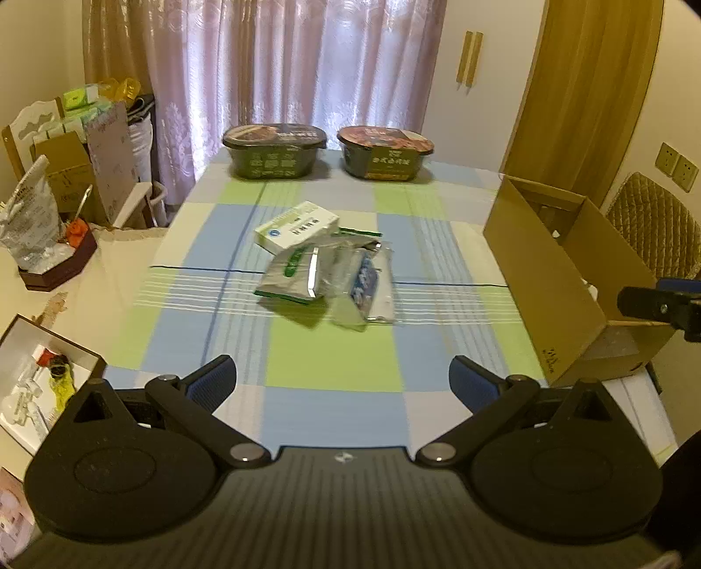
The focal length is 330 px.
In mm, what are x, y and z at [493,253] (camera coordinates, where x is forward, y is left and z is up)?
(543, -268, 47)

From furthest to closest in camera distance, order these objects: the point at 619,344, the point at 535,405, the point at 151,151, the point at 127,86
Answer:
the point at 151,151, the point at 127,86, the point at 619,344, the point at 535,405

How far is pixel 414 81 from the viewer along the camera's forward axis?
137.1 cm

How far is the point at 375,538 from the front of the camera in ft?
0.127

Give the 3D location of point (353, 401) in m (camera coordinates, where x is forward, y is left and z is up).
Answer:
(0.325, -0.010, -0.127)

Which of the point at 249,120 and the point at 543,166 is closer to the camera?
the point at 543,166

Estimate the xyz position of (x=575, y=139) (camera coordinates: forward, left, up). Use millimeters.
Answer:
(749, -715, 432)

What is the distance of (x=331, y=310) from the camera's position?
41.3cm

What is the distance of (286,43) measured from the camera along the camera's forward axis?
121.8 centimetres

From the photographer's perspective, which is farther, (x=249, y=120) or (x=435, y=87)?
(x=249, y=120)

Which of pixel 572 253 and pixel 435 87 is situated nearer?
pixel 572 253

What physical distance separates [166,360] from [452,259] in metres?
0.449

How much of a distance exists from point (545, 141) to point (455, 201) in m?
0.432

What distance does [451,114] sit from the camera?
1.161 meters

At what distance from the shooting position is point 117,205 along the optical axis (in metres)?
1.030

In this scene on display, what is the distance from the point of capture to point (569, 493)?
39 mm

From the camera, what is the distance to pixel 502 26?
0.701 m

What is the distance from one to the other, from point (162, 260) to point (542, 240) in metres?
0.551

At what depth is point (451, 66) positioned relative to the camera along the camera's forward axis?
1.097 m

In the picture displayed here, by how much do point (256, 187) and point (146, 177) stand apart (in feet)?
3.852

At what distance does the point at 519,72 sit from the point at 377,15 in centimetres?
85.7

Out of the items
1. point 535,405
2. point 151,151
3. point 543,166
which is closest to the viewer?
point 535,405

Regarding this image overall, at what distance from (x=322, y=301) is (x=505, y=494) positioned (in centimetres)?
38.4
